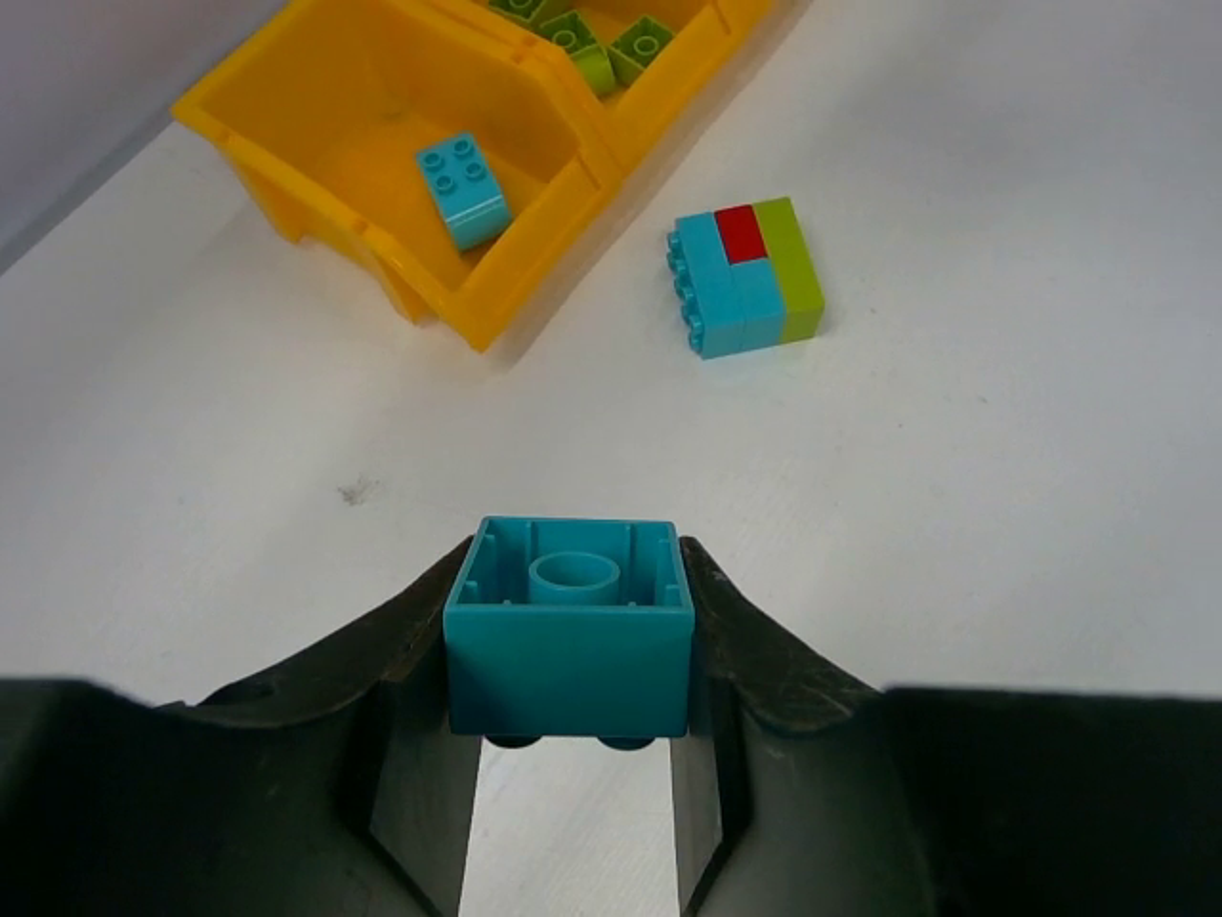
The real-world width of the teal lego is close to 3.3 cm.
